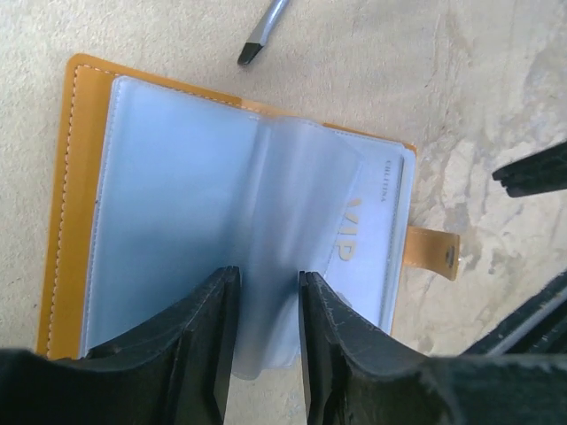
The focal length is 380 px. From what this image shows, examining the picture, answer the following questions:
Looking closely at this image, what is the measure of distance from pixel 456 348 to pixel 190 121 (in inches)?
8.47

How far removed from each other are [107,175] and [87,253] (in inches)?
1.08

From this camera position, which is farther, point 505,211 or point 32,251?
point 505,211

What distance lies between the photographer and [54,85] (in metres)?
0.12

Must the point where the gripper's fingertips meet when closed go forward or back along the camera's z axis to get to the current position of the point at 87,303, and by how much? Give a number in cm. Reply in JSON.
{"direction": "back", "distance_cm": 2.5}

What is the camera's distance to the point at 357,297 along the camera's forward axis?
16.9cm

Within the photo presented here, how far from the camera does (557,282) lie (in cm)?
30.3

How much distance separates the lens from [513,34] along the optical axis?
0.24 m

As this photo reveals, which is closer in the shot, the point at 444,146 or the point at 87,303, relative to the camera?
the point at 87,303

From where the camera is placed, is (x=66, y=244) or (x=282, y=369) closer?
(x=66, y=244)

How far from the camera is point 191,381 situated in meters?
0.08

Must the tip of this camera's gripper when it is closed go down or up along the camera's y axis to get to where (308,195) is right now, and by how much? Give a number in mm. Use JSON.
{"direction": "up", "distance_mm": 32}

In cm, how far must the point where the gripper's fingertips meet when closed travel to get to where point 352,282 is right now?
4.1

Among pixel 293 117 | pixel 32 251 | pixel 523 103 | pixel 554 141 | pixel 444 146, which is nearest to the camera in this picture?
pixel 32 251

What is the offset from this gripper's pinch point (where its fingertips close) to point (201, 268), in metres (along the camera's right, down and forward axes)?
(-0.023, -0.005, -0.010)

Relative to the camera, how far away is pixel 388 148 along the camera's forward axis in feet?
0.56

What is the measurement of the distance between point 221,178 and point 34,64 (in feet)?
0.22

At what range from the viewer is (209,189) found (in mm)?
136

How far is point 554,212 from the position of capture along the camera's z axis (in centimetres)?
28.8

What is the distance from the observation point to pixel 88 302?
0.12m

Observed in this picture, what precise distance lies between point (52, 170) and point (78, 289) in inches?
1.55

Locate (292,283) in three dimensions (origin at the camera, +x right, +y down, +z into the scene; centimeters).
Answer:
(0.4, 2.8, 14.8)

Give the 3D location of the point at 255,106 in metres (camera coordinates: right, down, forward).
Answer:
(-0.011, -0.043, 0.155)

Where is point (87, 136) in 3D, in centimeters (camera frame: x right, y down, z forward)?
(-6.3, -2.4, 12.3)

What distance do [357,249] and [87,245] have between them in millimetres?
105

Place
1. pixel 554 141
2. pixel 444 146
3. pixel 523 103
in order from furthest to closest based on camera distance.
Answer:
1. pixel 554 141
2. pixel 523 103
3. pixel 444 146

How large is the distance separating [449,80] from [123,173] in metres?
0.18
